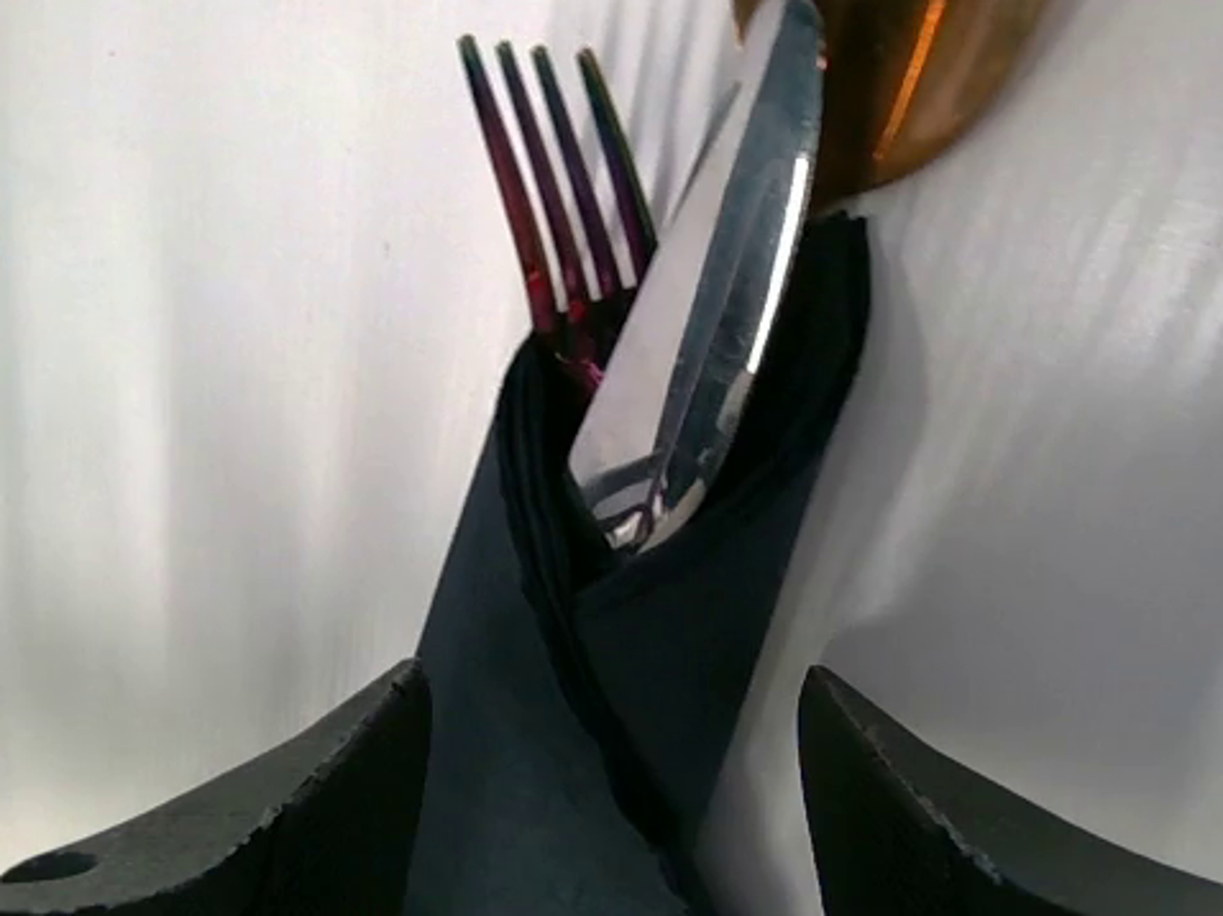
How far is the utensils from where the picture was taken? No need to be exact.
Looks like 12cm.
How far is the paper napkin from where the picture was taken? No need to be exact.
Looks like 17cm.
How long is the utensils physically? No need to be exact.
That's around 7cm.
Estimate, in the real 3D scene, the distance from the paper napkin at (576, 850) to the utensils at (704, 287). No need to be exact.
About 10cm apart.
